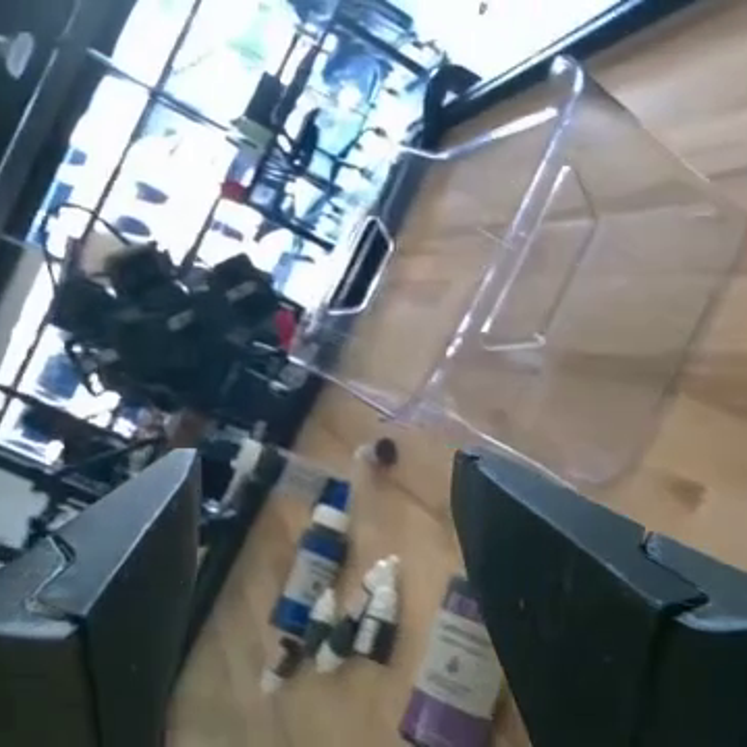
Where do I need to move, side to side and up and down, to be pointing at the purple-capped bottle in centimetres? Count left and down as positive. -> -7.1, +17.9
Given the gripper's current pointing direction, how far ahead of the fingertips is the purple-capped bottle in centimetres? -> 13.7
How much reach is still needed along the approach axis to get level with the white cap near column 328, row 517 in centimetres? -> 34.6
